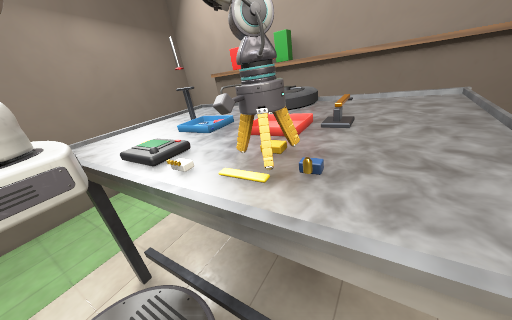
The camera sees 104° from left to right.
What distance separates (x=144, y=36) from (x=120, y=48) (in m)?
0.319

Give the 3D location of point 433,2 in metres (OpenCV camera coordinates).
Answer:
(1.121, -0.994, 1.262)

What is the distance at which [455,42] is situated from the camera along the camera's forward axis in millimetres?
1206

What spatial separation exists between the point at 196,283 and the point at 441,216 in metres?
0.930

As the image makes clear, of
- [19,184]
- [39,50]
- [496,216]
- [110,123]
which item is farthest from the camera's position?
[110,123]

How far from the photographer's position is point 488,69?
1183 millimetres

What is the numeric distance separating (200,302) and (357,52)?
5.704ft

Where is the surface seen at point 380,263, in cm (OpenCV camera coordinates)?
(11.2, 9.3, 17.9)

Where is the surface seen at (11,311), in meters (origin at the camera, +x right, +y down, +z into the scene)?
(-1.296, 0.803, 1.060)

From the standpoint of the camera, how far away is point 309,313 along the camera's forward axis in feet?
2.773

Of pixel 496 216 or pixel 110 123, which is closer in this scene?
pixel 496 216

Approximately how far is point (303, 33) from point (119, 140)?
165.2 centimetres

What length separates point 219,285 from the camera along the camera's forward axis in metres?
1.019

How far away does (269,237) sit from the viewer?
0.868 ft

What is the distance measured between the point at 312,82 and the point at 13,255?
2662mm

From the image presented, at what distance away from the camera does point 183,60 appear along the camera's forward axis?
8.361 ft

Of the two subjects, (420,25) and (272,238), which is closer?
(272,238)

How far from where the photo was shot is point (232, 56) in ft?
6.542

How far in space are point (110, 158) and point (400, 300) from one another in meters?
0.756

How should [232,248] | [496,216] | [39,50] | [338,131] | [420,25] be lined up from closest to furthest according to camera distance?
[496,216] < [338,131] < [232,248] < [420,25] < [39,50]

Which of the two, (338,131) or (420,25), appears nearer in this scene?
(338,131)

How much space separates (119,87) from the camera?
2005 millimetres

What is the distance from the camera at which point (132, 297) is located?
0.767 metres
